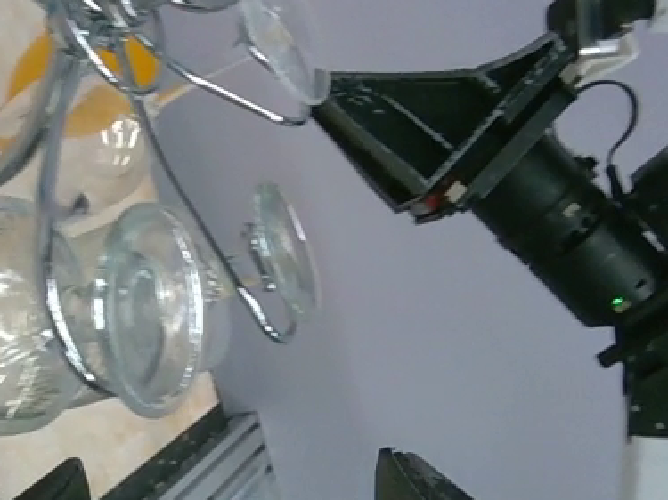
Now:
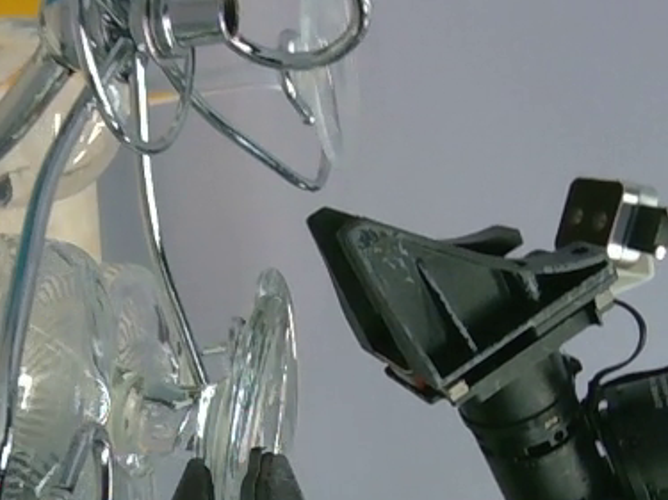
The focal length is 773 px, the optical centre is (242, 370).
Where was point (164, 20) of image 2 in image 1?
[124, 0]
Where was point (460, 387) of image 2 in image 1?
moved
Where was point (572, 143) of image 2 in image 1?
hidden
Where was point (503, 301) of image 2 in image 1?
moved
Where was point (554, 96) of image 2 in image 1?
hidden
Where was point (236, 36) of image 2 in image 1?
out of view
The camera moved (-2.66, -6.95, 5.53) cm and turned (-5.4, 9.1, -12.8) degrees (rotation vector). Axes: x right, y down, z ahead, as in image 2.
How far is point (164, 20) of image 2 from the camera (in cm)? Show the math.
In image 1: (124, 0)
Lens distortion: small
With the camera's turn undone = (124, 0) rotated by (5.4, -9.1, 12.8) degrees = (88, -140)
Shift in y = -140 − 20 = -160 px
Pixels from centre = -140 − 370 = -510 px
Depth = (focal length × move down − pixels from centre × move ahead) ÷ shift = (773 × (-6.95) − (-510) × 5.53) ÷ (-160) = (-5372.35 − (-2820.3)) ÷ (-160) = -2552.05 ÷ (-160) = 16.0 cm
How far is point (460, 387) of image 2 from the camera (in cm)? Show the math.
In image 1: it moved, so can't triangulate
Estimated depth ≈ 35.3 cm
